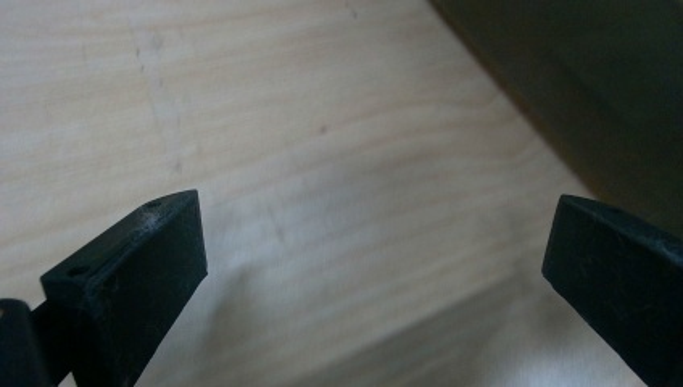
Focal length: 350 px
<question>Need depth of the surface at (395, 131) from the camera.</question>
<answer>About 13.7 cm</answer>
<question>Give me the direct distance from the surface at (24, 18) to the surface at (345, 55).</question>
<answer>About 14.7 cm</answer>
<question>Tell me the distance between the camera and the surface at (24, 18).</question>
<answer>About 15.9 cm</answer>
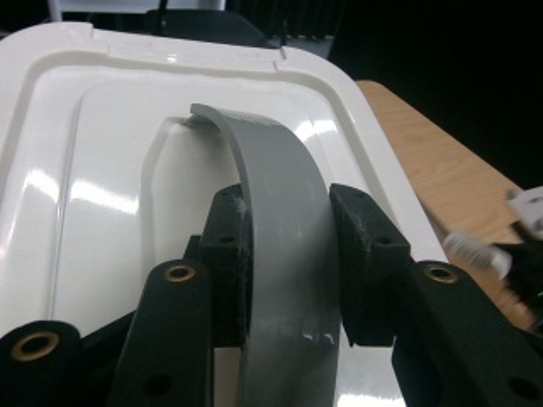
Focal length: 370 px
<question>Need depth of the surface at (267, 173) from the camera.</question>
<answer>About 9.8 cm</answer>
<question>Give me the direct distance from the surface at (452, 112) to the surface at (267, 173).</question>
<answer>About 121.8 cm</answer>
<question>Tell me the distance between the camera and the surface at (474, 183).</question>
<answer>About 52.3 cm</answer>
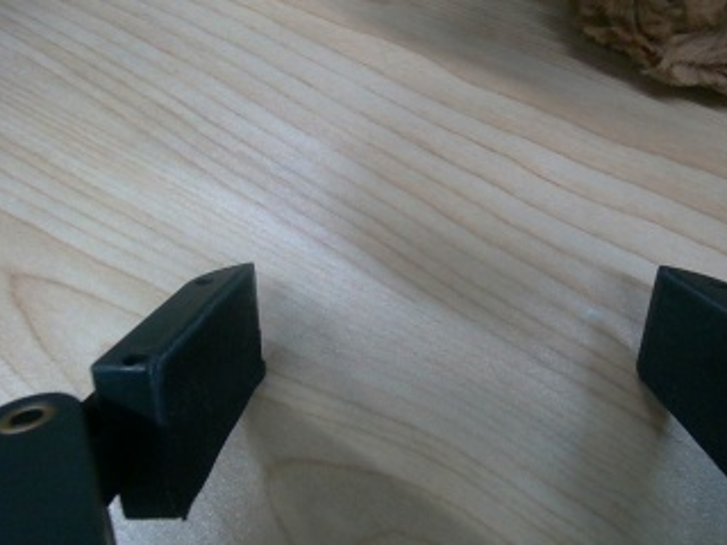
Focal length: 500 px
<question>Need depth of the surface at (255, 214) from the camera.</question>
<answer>About 12.5 cm</answer>
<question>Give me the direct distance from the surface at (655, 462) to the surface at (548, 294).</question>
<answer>About 4.0 cm</answer>
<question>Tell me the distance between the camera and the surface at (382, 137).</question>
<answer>About 13.3 cm</answer>
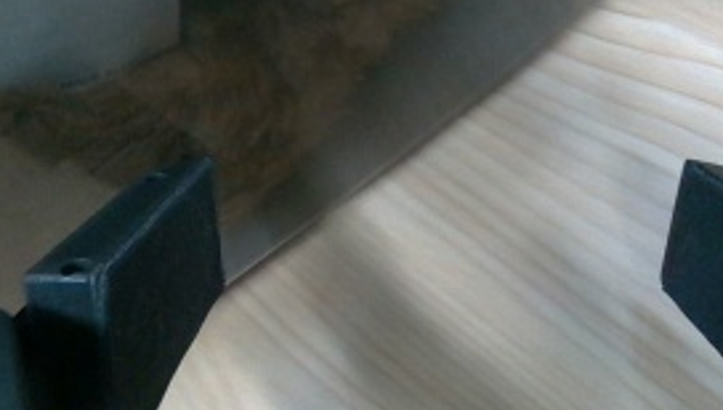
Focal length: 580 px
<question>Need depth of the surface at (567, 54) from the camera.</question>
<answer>About 14.8 cm</answer>
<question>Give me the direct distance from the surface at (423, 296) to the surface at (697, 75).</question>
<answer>About 8.5 cm</answer>
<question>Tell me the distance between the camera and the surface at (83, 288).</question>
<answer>About 6.4 cm</answer>
